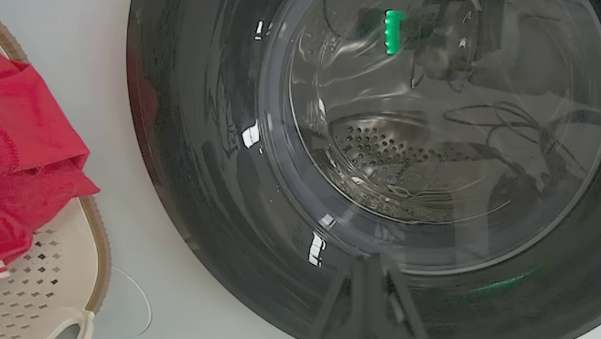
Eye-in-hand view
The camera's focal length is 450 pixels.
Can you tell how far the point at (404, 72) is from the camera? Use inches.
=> About 14.1 inches from the camera.
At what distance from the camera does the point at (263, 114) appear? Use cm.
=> About 39.4 centimetres.
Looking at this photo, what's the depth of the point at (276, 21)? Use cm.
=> Somewhere near 35.6 centimetres.
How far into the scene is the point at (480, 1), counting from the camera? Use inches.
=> Depth: 12.5 inches.
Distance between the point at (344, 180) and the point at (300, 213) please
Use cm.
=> Just about 5.1 centimetres.
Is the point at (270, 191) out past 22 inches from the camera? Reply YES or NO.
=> NO.
